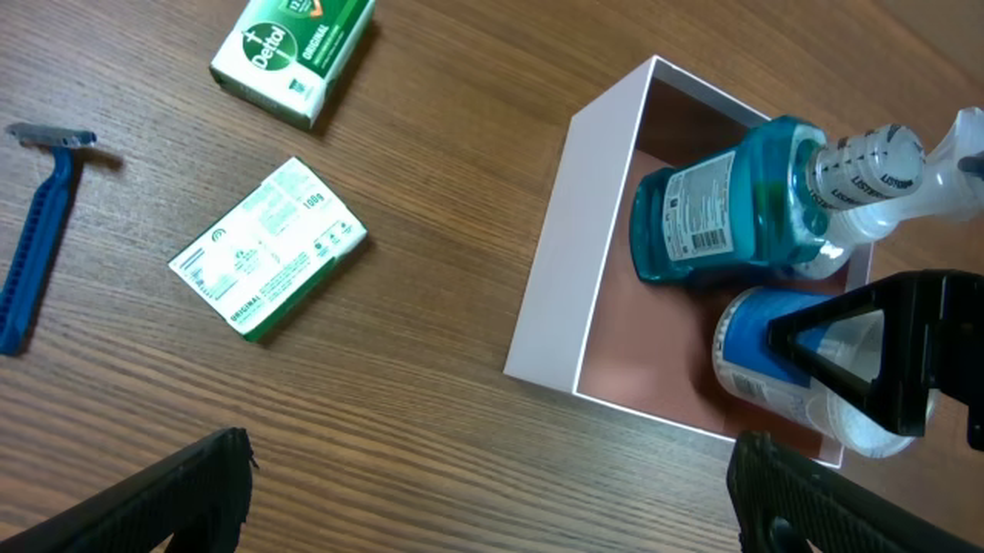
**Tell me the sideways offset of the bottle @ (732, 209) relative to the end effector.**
right by 13.1 cm

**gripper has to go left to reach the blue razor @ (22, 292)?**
yes

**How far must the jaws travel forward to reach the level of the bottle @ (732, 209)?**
18.9 cm

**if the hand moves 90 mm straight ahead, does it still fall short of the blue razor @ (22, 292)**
yes

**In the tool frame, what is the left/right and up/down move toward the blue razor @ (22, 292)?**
left by 22.6 cm, down by 3.9 cm

